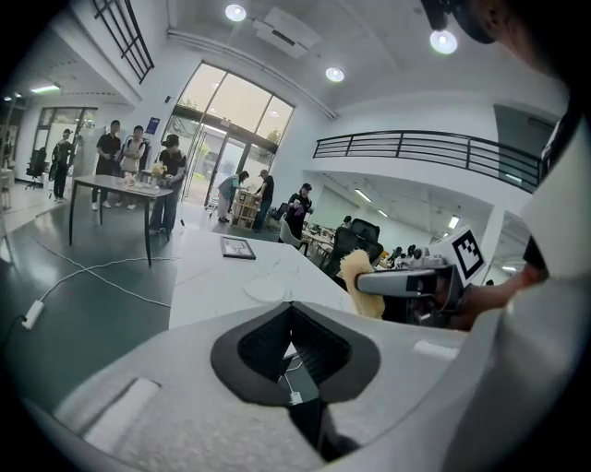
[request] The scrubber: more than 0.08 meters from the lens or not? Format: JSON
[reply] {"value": true}
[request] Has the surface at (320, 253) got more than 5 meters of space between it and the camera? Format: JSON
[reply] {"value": false}
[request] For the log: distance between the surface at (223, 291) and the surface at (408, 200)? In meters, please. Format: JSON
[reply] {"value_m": 5.35}
